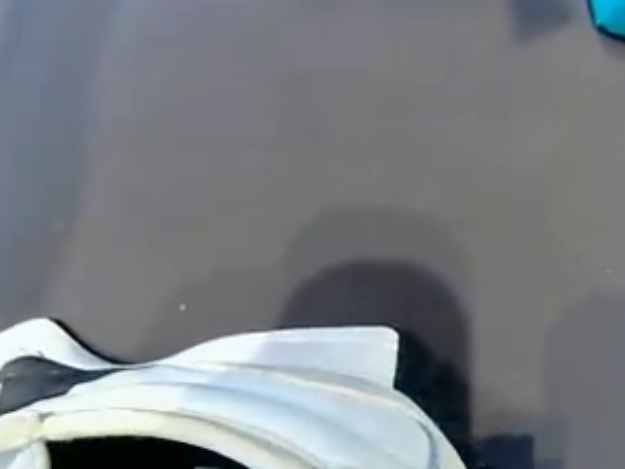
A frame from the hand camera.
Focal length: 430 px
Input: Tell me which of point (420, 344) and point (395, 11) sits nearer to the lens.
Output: point (420, 344)
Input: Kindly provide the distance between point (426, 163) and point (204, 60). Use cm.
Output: approx. 11.1 centimetres
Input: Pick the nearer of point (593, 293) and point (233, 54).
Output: point (593, 293)
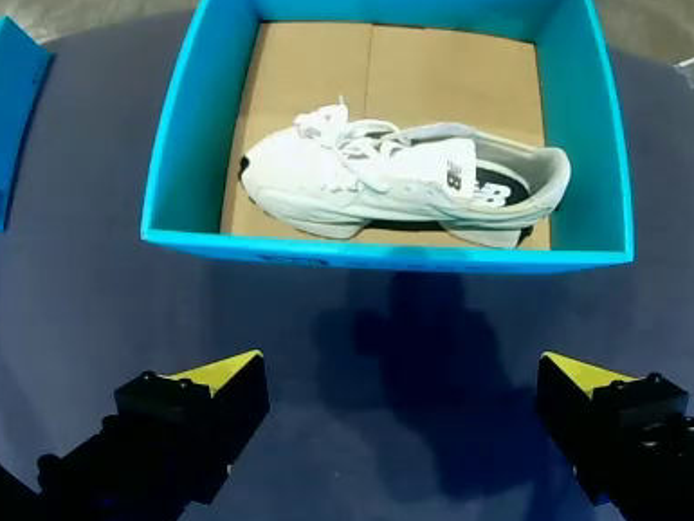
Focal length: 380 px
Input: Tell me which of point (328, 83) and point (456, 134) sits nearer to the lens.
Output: point (456, 134)
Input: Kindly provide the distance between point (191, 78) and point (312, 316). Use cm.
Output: approx. 25.0 centimetres
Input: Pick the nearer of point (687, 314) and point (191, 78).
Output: point (191, 78)
